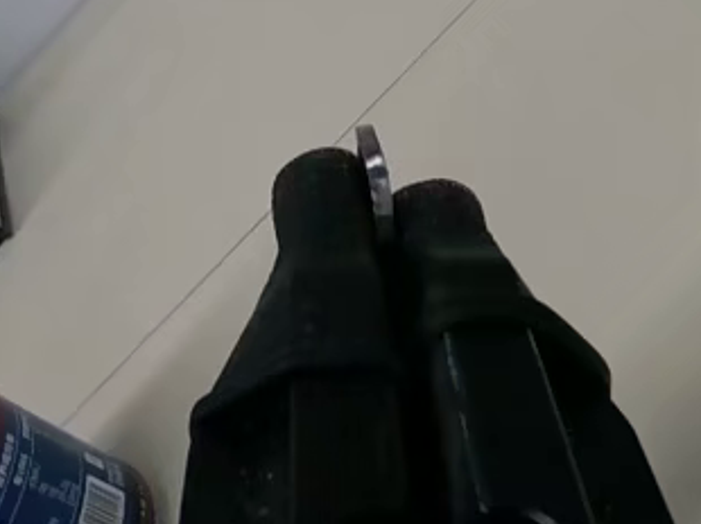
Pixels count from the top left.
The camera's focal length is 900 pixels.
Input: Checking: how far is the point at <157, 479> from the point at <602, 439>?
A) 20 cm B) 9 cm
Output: A)
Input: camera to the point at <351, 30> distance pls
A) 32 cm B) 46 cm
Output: A)
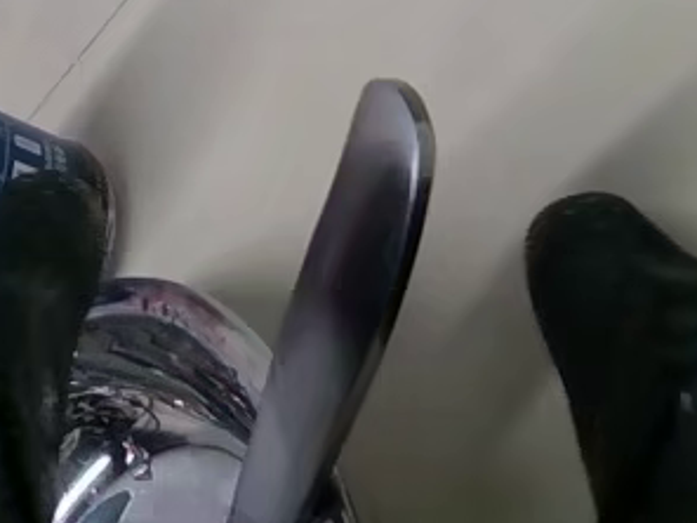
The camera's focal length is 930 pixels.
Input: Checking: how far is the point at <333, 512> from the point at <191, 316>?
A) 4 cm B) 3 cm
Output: A)
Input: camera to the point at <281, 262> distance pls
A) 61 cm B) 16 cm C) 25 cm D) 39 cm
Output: B)
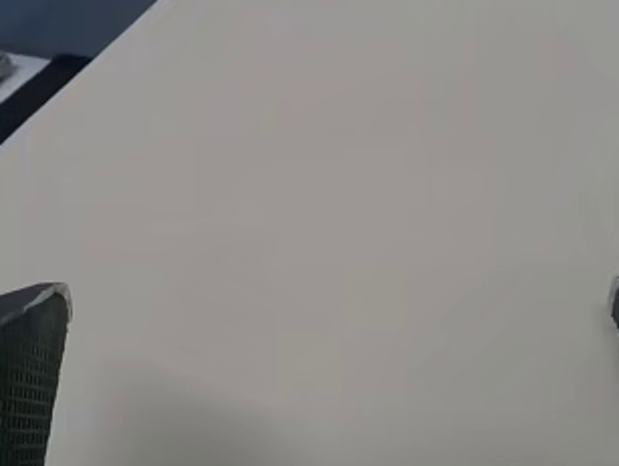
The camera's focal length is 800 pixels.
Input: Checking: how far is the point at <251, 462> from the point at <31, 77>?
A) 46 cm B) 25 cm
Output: A)
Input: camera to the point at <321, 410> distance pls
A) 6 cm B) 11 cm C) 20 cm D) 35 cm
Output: B)
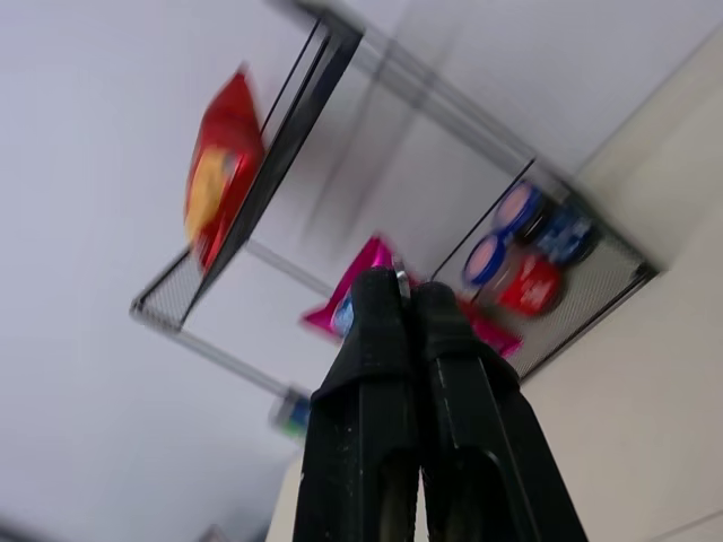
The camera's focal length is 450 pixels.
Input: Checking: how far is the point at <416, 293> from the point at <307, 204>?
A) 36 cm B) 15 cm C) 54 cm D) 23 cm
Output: C)
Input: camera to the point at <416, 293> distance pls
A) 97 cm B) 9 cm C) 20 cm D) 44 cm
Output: B)
